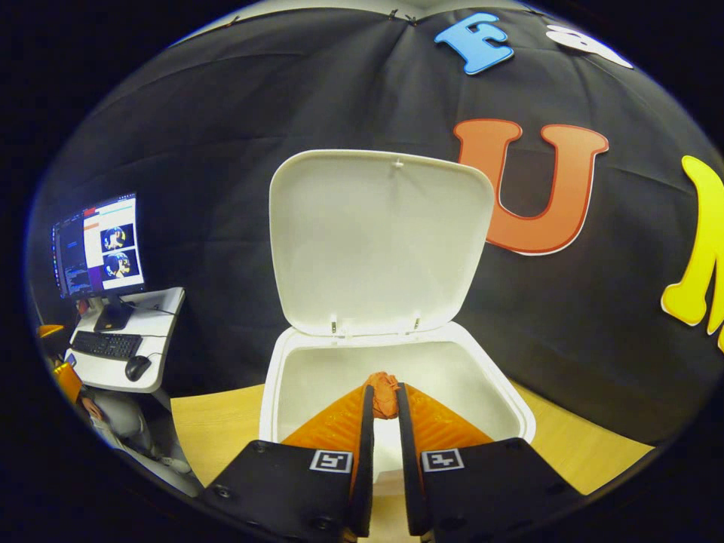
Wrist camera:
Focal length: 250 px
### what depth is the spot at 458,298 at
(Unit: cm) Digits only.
25.4

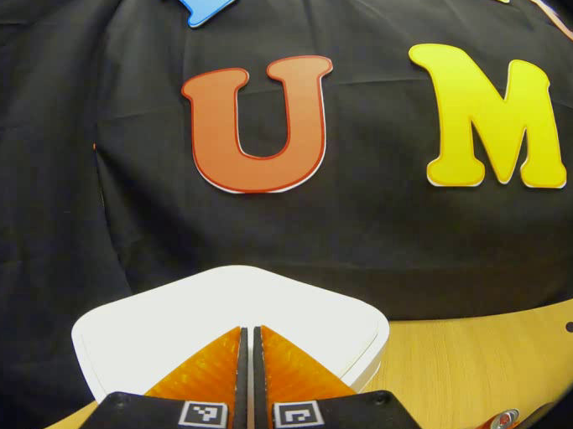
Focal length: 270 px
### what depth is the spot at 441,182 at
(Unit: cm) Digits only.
38.6

